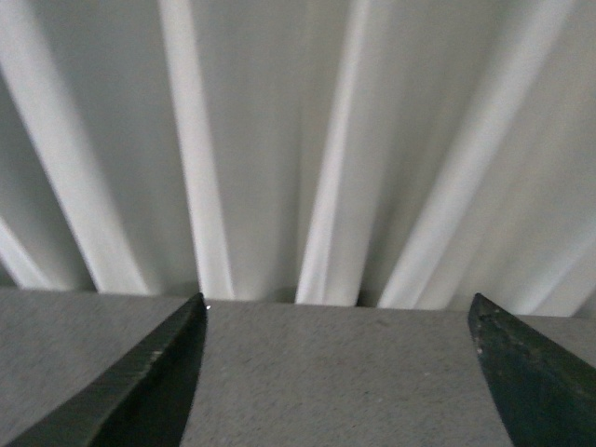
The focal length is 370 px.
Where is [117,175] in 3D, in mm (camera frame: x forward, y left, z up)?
(406, 198, 59)

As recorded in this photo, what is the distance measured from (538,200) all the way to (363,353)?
28.2 cm

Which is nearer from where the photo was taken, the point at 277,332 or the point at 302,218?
the point at 302,218

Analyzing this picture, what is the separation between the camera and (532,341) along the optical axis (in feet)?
0.258

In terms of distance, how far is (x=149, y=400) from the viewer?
0.069m

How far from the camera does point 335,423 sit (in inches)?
16.30

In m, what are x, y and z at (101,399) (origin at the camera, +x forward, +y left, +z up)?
(0.063, 0.033, -0.029)

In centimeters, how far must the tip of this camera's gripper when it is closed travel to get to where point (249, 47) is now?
28.5

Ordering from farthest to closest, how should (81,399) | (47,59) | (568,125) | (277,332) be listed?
(277,332), (568,125), (47,59), (81,399)

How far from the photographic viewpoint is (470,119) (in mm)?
343

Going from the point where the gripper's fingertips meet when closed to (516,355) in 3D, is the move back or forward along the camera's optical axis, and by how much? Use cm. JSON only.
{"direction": "back", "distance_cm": 2.2}

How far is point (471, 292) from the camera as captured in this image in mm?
531

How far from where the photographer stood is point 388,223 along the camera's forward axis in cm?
45.5

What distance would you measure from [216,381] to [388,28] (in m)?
0.415

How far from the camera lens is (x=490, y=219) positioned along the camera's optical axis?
1.409 ft

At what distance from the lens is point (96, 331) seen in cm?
50.1

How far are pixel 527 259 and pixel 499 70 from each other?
279 millimetres

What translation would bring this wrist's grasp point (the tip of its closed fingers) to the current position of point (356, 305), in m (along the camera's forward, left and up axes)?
(0.459, -0.079, -0.094)

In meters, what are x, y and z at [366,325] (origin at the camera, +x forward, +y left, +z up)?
(0.527, -0.098, -0.137)

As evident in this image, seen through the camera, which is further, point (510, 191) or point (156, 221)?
point (156, 221)

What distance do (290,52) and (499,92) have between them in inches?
7.31

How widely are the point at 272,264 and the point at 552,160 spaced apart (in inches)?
13.54

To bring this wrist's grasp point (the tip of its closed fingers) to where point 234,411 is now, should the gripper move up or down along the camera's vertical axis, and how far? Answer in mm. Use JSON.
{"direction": "down", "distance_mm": 186}

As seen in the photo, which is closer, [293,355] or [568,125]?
[568,125]

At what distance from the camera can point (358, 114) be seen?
33.1cm

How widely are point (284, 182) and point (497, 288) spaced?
0.347 meters

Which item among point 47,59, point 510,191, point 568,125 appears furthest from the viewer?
point 510,191
